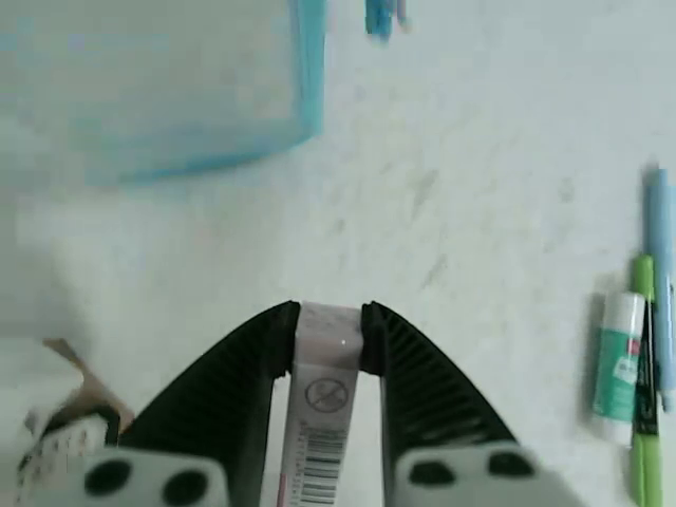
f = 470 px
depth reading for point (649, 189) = 11.8 in
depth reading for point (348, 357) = 5.0 in
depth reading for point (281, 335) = 4.9 in
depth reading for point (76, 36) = 12.8 in
